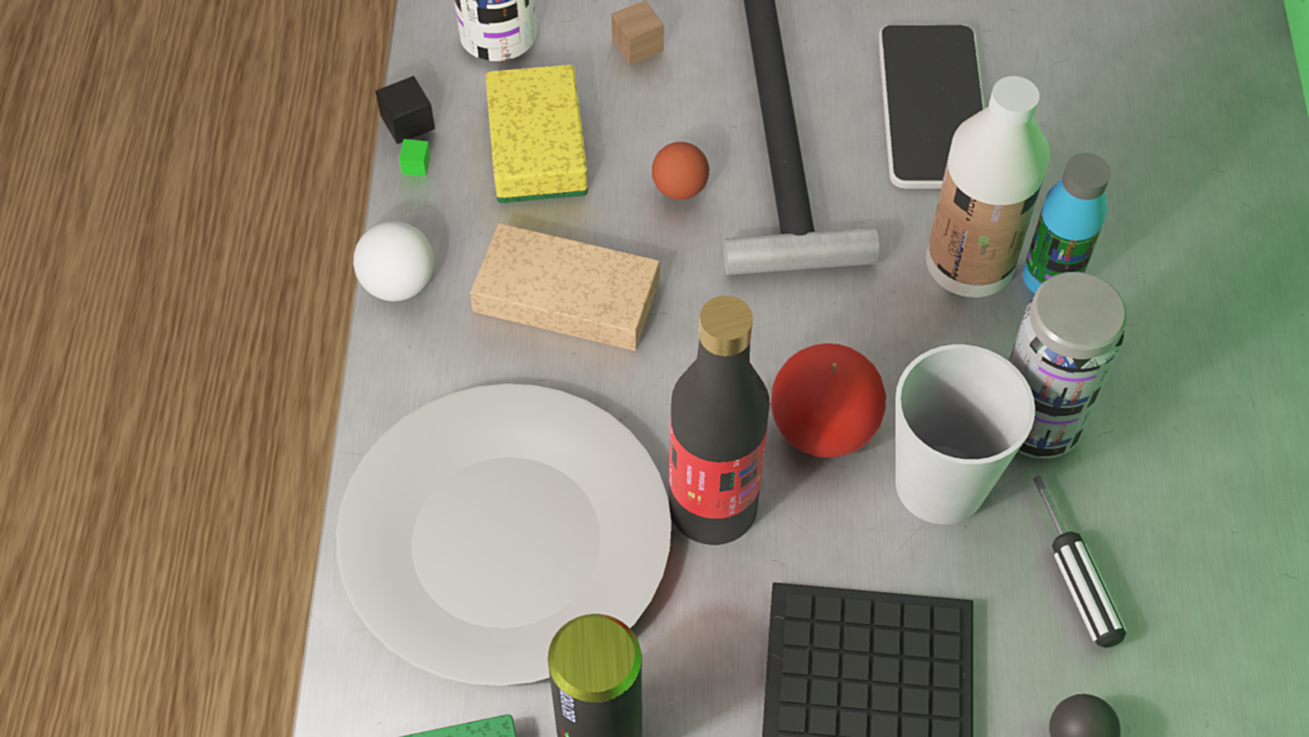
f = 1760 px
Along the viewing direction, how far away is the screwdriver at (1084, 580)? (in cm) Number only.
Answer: 113.4
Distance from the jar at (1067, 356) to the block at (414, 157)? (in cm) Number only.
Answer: 51.2
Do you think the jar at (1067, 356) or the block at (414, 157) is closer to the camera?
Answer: jar
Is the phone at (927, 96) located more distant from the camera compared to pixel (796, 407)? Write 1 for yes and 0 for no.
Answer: 1
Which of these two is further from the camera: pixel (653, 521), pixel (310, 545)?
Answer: pixel (310, 545)
